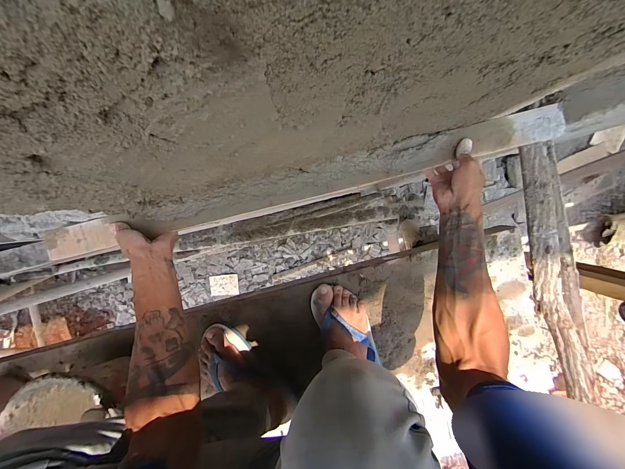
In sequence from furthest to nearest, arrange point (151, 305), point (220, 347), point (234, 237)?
point (234, 237) > point (220, 347) > point (151, 305)

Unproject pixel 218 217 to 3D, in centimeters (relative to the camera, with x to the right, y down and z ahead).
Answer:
(-17.1, -3.2, 52.4)

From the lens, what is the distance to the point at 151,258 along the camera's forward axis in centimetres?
46.5

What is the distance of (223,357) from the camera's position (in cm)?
62.0

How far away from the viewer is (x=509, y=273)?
0.610 meters

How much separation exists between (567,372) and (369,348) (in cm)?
49.0

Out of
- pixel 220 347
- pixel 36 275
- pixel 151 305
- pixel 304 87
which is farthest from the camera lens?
pixel 36 275

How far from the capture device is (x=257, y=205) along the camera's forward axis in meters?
0.514

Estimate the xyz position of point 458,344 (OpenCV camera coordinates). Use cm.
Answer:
(20.2, 15.2, 39.8)

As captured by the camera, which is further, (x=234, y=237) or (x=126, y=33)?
(x=234, y=237)

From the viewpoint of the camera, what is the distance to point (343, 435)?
18.7 centimetres

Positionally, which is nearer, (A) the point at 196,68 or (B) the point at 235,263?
(A) the point at 196,68

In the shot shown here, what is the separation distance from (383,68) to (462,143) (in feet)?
1.230

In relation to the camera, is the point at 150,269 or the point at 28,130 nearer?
the point at 28,130

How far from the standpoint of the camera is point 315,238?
2585 millimetres

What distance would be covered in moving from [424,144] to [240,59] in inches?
16.48

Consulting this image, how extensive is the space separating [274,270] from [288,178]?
86.55 inches

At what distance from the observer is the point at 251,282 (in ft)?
8.657

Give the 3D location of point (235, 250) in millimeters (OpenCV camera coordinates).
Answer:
(-685, 147, 2565)

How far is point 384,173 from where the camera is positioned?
0.503m

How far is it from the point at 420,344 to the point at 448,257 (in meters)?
0.278

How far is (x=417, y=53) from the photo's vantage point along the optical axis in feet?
0.595

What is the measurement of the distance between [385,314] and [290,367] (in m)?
0.237
